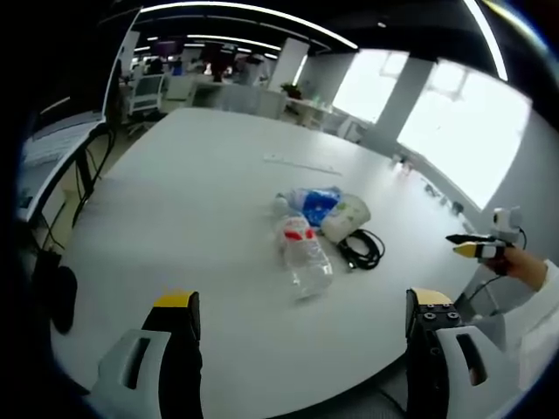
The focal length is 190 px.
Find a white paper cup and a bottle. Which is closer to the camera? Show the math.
White paper cup: at (350, 214), depth ≈ 33.0 cm
Bottle: at (307, 262), depth ≈ 25.2 cm
Comparison: 25.2 < 33.0
Closer: bottle
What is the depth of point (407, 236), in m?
0.50
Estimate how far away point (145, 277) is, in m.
0.17
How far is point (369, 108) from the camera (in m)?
2.98
